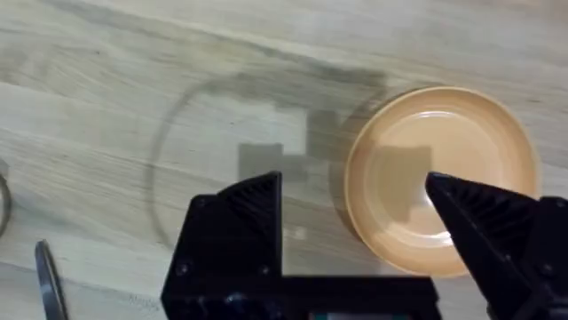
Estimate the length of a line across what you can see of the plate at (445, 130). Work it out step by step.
Actual size ≈ 18.4 cm
Opposite edges: (370, 248), (501, 105)
Apparent size = √((501 − 370)² + (248 − 105)²) = 194 px
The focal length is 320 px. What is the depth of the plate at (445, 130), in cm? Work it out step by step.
Distance from the camera = focal length × actual size / apparent size = 320 × 18.4 / 194 = 30.4 cm
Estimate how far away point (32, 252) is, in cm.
33.5
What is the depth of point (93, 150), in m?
0.328
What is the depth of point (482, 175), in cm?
31.4
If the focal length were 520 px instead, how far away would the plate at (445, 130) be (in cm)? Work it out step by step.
Distance from the camera = focal length × actual size / apparent size = 520 × 18.4 / 194 = 49.3 cm
